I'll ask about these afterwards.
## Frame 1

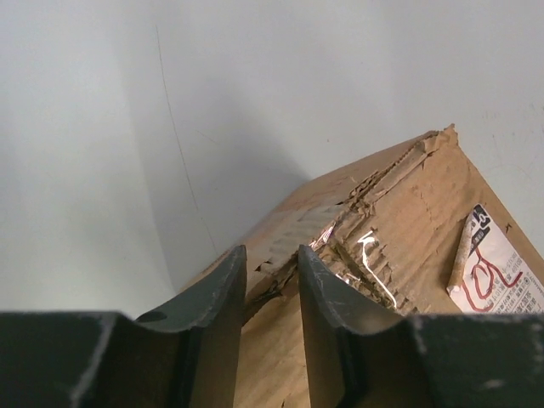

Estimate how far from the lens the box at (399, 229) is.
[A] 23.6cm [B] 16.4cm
[B] 16.4cm
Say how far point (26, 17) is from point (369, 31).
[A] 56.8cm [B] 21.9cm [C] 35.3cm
[C] 35.3cm
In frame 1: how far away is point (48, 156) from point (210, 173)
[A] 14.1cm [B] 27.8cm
[A] 14.1cm
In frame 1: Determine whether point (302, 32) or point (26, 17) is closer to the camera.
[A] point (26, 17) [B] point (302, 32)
[A] point (26, 17)
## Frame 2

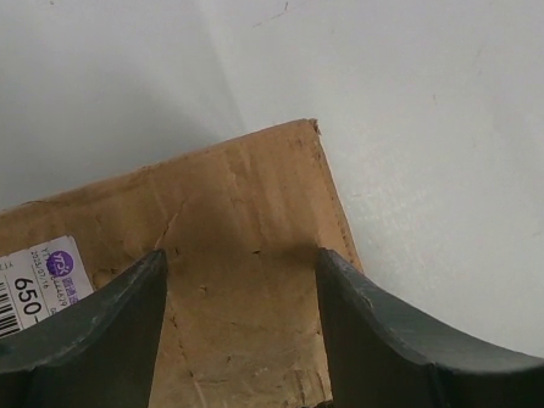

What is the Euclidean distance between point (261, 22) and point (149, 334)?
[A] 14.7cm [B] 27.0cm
[B] 27.0cm
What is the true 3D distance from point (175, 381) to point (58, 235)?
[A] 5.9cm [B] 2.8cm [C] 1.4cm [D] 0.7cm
[A] 5.9cm
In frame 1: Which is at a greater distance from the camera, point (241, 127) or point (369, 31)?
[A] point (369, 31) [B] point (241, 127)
[A] point (369, 31)
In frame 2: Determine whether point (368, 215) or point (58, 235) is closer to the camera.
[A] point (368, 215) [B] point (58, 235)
[B] point (58, 235)
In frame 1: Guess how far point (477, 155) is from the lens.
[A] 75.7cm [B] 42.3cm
[B] 42.3cm
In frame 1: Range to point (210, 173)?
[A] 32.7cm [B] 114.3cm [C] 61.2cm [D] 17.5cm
[A] 32.7cm
